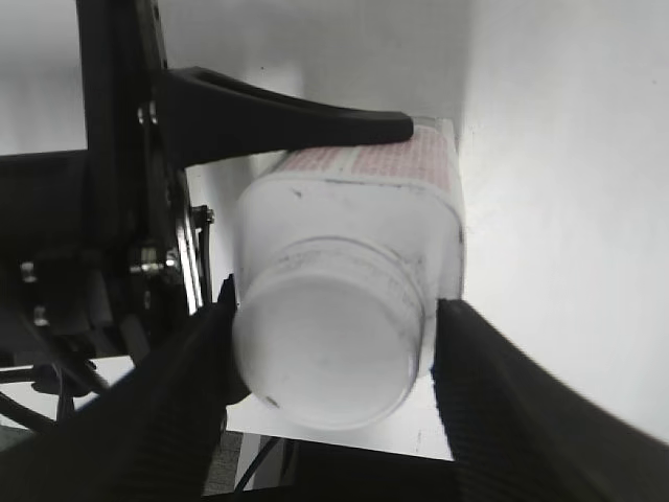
<question>More than 8.5 centimetres wide: is that true of the white cap?</question>
<answer>no</answer>
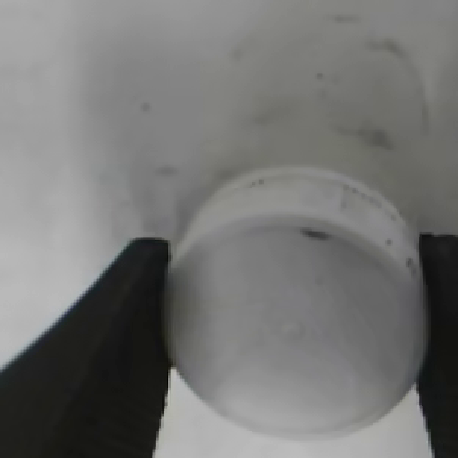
<question>More than 4.8 centimetres wide: is that true of the cap?</question>
<answer>no</answer>
